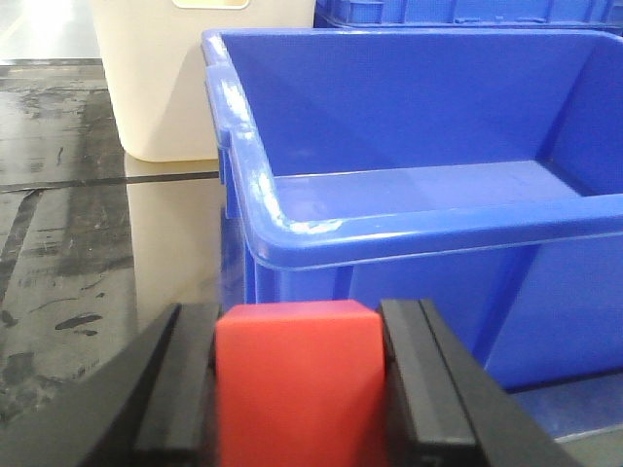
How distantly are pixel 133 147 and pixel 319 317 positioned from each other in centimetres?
52.7

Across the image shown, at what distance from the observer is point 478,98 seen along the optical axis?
570mm

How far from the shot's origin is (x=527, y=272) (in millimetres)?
263

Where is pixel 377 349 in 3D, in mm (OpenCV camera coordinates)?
(15, 27, 95)

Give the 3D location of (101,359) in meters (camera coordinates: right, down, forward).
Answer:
(-0.142, 0.106, 0.348)

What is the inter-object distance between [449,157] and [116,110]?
40.3 cm

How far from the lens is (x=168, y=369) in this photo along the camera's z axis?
0.085m

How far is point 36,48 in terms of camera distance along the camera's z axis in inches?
32.86

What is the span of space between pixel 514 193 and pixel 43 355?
506mm

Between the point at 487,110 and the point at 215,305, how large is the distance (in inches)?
21.80

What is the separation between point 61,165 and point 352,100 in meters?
0.345

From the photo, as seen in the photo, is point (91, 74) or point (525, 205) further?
point (91, 74)

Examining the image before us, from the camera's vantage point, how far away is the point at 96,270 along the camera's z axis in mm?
425

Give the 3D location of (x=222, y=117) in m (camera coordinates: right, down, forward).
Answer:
(-0.049, -0.061, 0.306)

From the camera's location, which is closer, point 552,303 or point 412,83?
point 552,303

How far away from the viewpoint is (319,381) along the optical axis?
0.309ft

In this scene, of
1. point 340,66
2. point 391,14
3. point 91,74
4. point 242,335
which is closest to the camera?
point 242,335

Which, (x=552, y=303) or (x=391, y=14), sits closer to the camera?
(x=552, y=303)

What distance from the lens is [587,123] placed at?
22.98 inches

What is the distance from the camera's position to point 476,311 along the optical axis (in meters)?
0.279

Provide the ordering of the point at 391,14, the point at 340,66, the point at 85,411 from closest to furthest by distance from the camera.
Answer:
the point at 85,411, the point at 340,66, the point at 391,14

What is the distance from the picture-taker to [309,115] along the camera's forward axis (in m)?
0.532

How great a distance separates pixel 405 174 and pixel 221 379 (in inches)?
20.53
